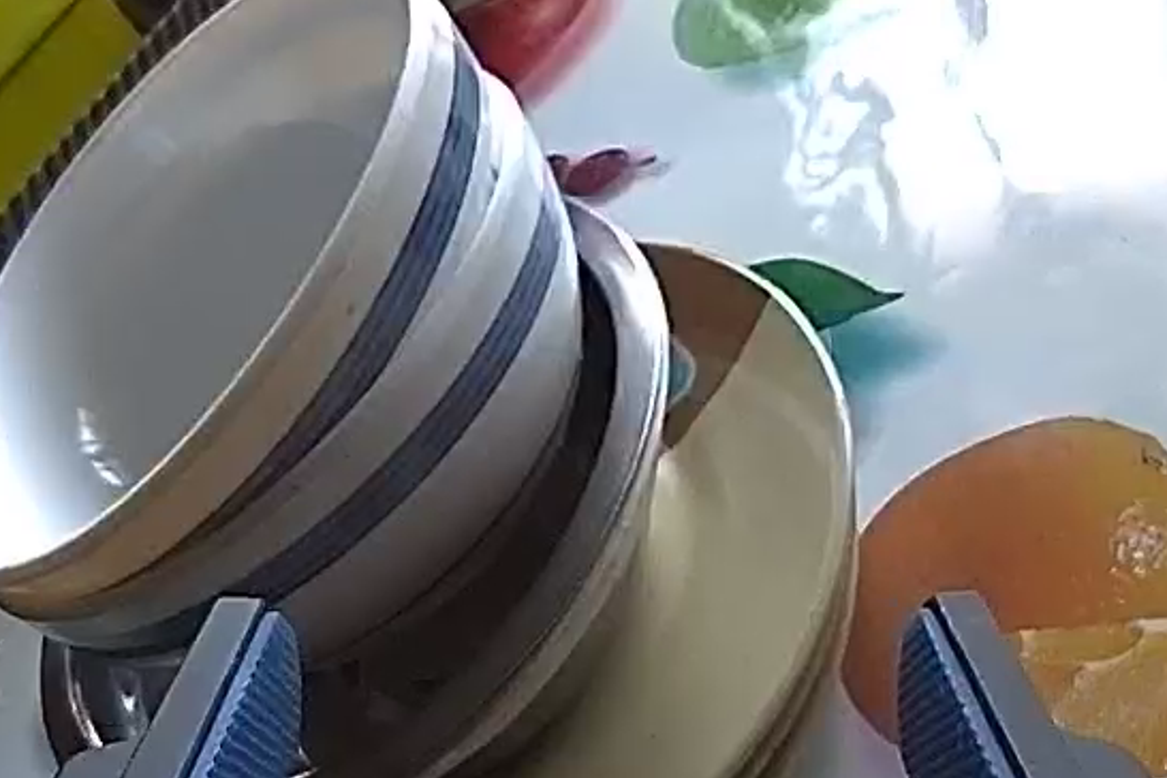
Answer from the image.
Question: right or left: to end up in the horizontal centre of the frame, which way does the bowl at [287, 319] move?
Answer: right

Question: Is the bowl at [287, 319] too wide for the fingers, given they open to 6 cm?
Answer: Yes.

